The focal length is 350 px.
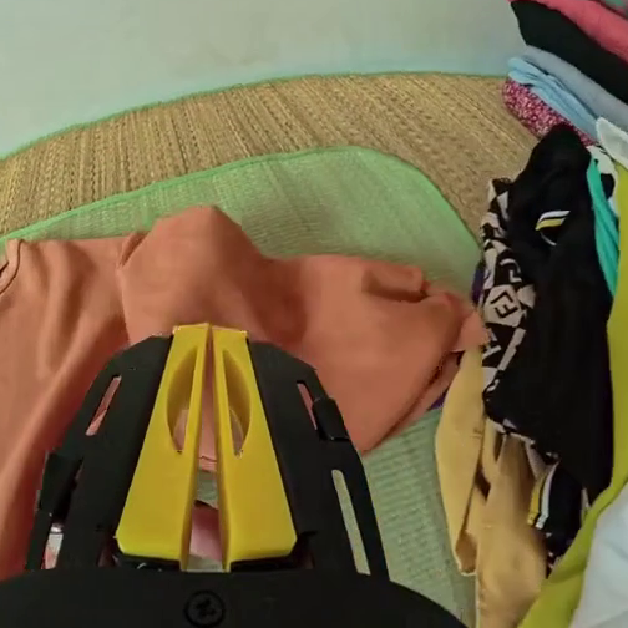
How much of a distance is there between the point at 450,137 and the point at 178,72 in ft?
1.71

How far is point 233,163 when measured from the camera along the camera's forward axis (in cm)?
47.7

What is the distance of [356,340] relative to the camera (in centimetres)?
29.7

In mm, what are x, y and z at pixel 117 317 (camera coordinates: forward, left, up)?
(307, 193, -1)

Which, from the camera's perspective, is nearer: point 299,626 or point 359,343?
point 299,626

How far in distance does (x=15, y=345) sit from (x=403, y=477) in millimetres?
420

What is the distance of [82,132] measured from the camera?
1.701 feet

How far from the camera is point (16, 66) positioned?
1.258 ft

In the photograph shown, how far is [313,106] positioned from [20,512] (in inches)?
29.01

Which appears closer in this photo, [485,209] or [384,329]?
[384,329]

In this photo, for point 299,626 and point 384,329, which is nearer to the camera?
point 299,626

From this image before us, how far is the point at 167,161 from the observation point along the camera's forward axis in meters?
0.48

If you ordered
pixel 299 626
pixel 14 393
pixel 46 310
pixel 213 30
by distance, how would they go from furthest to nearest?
pixel 213 30 → pixel 46 310 → pixel 14 393 → pixel 299 626

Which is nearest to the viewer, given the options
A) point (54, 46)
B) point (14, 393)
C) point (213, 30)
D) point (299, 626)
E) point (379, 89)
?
point (299, 626)

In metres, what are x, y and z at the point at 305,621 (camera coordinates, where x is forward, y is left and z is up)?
(0.042, -0.002, -0.047)

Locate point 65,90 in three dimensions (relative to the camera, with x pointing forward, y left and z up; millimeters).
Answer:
(472, 436, 451)

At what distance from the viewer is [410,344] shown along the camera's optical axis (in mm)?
290

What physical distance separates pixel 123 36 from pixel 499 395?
770mm

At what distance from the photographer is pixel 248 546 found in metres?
0.06

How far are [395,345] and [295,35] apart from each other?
675mm

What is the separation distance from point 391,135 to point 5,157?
2.468 feet

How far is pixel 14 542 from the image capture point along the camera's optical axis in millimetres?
187

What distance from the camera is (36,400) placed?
258mm
